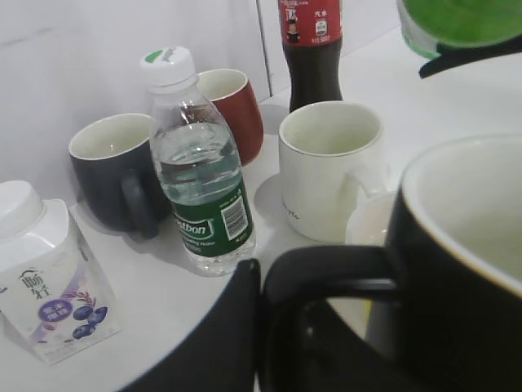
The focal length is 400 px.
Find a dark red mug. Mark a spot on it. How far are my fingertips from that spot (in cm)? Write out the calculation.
Where the fingertips would meet: pixel (270, 300), depth ≈ 12.0 cm
Dark red mug: pixel (237, 110), depth ≈ 40.0 cm
Forward = object depth − fingertip depth = 40.0 − 12.0 = 28.0 cm
Right of the fingertips ≈ -2.6 cm
Down from the fingertips ≈ -10.7 cm
Total distance = √(forward² + right² + down²) = √(28.0² + (-2.6)² + (-10.7)²) = 30.1 cm
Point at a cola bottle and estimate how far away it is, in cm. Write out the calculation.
Location: (310, 49)
Opposite edges: (284, 56), (340, 54)
Size in pixels = √((340 − 284)² + (56 − 54)²) = 56 px
True size ≈ 5.5 cm
Distance from the camera = focal length × true size / size in pixels = 400 × 5.5 / 56 = 39.3 cm
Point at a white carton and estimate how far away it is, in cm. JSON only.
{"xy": [41, 278], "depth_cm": 24.3}
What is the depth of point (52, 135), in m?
0.396
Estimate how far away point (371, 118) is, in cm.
31.8
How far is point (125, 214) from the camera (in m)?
0.340
